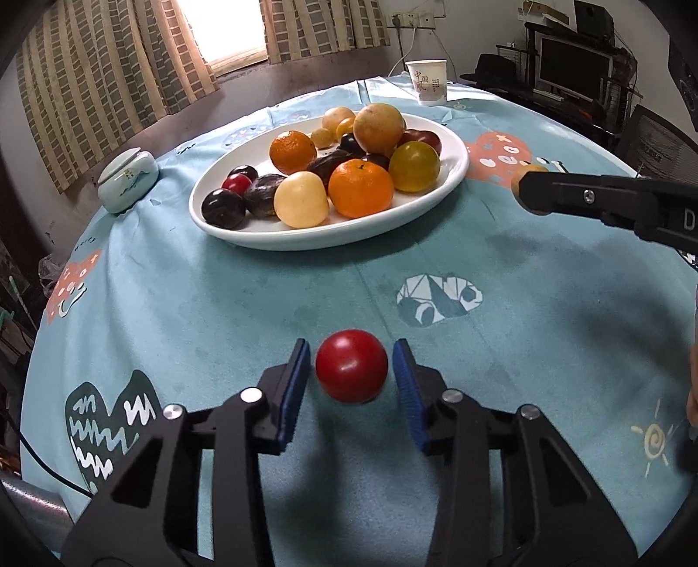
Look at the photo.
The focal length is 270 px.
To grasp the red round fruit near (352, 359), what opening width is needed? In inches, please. 1.2 in wide.
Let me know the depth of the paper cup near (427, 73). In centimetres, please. Roughly 33.1 cm.
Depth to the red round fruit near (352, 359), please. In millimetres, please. About 102 mm.
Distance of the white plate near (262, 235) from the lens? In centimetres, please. Estimated at 14.3 cm.
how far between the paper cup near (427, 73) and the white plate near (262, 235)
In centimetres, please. It's about 40.1 cm.
